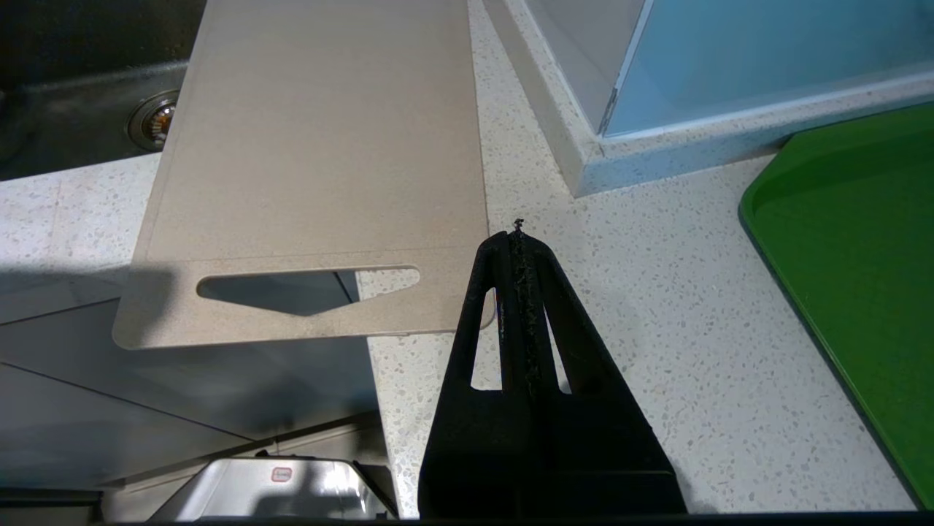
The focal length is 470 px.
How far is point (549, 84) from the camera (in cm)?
35.6
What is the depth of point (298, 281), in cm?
33.8
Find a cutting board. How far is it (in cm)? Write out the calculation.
Pixel: (321, 160)
Edge pixels: (157, 174), (482, 174)
Apparent span = 482 - 157 = 325 px
True span: about 25.7 cm
Depth = focal length * true span / apparent span = 470 * 25.7 / 325 = 37.2 cm
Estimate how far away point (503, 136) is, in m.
0.391
